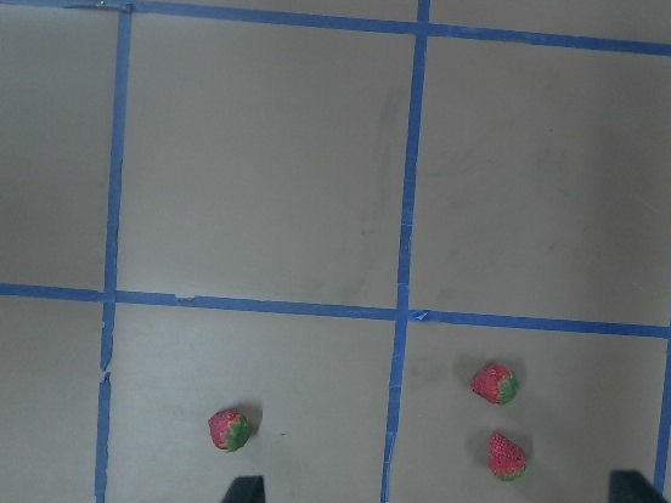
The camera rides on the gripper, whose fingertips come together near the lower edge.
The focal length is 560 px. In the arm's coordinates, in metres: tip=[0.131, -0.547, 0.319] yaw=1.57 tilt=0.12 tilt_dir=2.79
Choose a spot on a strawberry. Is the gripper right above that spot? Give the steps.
Strawberry: pixel (495, 384)
Where the gripper would land: (394, 353)
Gap right in the image ≈ 0.080 m
Gap up in the image ≈ -0.024 m
Image right, in the arm's axes = (cos(yaw), sin(yaw)) = (cos(1.57), sin(1.57)) = (0.001, 1.000)
Image up, in the arm's axes = (-sin(yaw), cos(yaw)) = (-1.000, 0.001)
Move = gap right · image right + gap up · image up = 0.080 · (0.001, 1.000) + (-0.024) · (-1.000, 0.001) = (0.024, 0.080) m
Goal = tip + move = (0.131, -0.547) + (0.024, 0.080) = (0.155, -0.467) m
Length of the move = √(0.024² + 0.080²) = 0.084 m
Lined up (within 0.02 m)? 0.084 ≥ 0.02, so no
